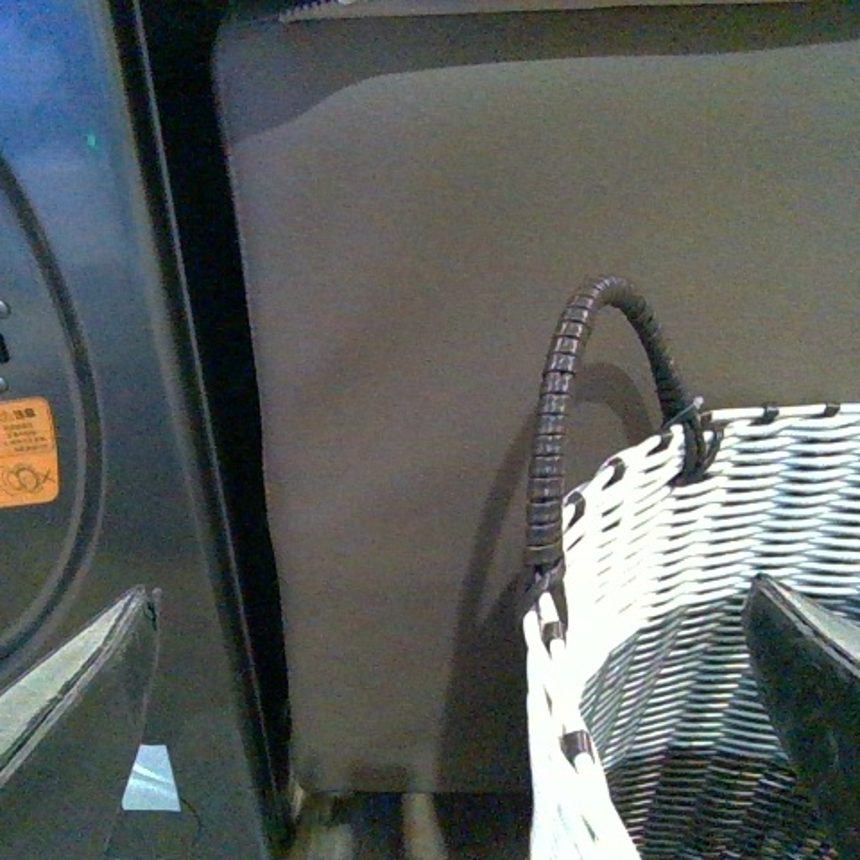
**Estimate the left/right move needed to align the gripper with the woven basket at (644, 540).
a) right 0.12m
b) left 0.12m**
a)

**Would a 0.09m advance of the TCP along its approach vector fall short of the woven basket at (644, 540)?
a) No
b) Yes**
b)

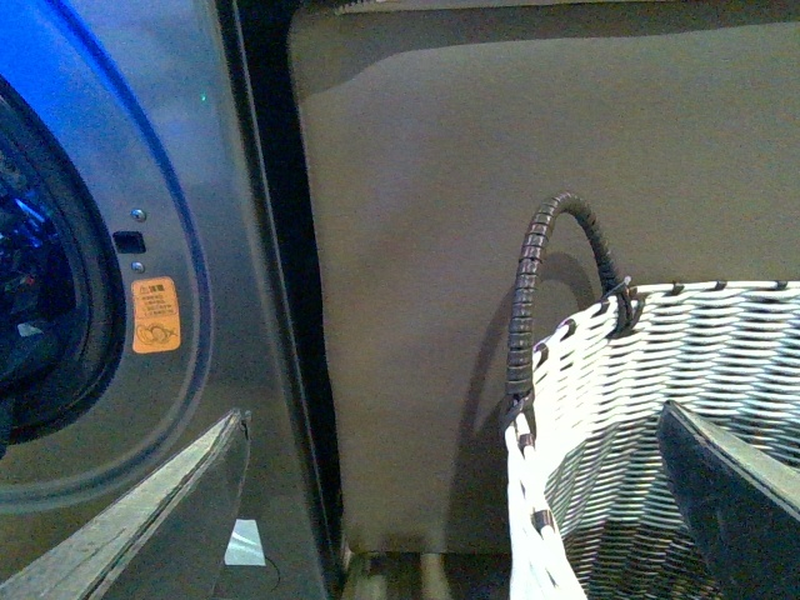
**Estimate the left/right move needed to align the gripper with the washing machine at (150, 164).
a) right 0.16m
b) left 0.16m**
b)

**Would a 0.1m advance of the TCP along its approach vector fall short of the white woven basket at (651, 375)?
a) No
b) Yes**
b)

